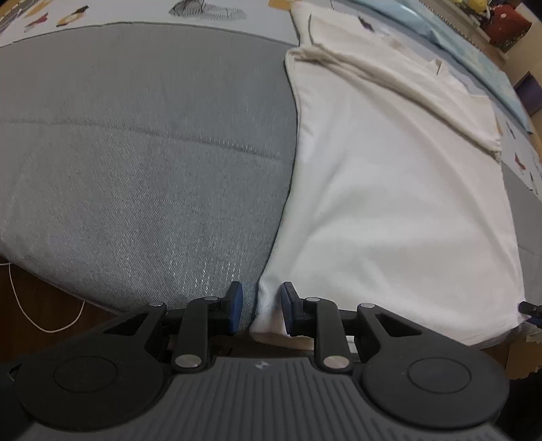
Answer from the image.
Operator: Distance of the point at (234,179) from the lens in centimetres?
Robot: 20.2 centimeters
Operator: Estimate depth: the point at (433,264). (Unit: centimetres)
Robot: 21.9 centimeters
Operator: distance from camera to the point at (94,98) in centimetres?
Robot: 19.4 centimeters
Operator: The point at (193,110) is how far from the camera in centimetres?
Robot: 21.4 centimeters
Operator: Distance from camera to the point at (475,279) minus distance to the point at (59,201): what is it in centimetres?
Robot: 7.2 centimeters
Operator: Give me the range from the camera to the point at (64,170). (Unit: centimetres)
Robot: 16.8 centimeters
